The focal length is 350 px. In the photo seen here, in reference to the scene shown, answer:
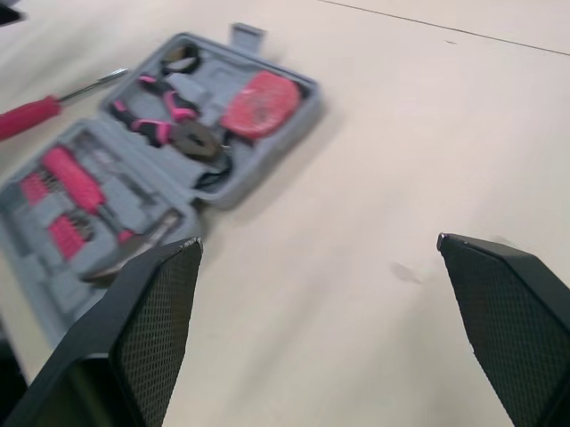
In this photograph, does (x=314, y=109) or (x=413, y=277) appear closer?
(x=413, y=277)

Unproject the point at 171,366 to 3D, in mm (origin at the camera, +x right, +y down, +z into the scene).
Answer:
(-25, 33, 75)

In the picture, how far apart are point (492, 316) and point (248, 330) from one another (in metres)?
0.142

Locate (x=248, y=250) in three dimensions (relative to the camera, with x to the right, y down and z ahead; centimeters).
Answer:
(-2.3, 2.3, 22.0)

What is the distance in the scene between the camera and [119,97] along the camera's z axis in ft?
1.104

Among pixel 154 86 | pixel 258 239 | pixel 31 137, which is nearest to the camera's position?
pixel 258 239

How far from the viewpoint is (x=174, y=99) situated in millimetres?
296

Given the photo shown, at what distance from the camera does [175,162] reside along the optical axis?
0.261 m

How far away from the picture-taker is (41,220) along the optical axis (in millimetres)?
273

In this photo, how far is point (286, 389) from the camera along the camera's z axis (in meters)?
0.173

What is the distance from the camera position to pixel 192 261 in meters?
0.094

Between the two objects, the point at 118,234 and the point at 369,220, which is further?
the point at 118,234

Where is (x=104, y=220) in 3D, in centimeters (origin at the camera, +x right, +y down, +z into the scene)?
(-13.3, 0.4, 25.6)

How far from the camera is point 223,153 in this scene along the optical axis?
255 mm

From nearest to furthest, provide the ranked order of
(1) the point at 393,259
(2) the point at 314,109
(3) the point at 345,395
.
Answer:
(3) the point at 345,395 < (1) the point at 393,259 < (2) the point at 314,109

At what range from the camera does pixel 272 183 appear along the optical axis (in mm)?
241

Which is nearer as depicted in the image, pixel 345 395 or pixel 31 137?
pixel 345 395

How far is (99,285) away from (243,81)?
189mm

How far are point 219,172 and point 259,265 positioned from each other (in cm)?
7.9

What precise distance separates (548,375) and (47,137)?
438 millimetres

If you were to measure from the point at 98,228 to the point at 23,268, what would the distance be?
2.49 inches

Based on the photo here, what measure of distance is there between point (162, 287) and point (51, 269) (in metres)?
0.231

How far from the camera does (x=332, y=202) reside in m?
0.220
